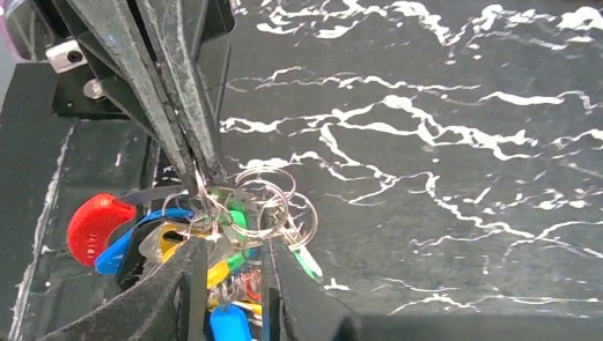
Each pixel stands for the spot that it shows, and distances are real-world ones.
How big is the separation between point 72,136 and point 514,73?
35.9 centimetres

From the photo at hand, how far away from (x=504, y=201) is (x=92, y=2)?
31.2cm

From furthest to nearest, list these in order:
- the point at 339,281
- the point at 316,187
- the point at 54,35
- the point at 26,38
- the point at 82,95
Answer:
the point at 26,38 → the point at 82,95 → the point at 316,187 → the point at 339,281 → the point at 54,35

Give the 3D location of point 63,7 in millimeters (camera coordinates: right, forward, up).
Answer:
(-81, 166, 56)

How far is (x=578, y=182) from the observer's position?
1.242 ft

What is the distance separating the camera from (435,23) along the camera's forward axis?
0.452 m

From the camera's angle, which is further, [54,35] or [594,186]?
[594,186]

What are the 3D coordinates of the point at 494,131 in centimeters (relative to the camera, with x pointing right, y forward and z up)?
(14.6, 39.8, 3.0)

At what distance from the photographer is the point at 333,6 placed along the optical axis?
0.457 metres

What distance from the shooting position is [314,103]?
0.403m

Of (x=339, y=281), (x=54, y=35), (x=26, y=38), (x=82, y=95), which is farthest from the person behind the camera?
(x=26, y=38)

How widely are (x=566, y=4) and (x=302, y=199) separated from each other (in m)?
0.307

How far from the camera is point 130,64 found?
0.472 feet

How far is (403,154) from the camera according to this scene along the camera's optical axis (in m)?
0.383

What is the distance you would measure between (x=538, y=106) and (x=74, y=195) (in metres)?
0.362

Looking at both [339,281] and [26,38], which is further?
[26,38]

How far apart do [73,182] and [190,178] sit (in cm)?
25.2

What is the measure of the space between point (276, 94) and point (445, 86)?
0.136 metres

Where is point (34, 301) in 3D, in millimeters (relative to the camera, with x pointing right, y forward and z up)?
(-176, 313, -86)

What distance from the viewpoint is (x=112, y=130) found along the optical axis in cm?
38.6

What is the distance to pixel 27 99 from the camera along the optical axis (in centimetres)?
39.2

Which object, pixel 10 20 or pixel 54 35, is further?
pixel 10 20

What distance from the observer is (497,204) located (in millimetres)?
366
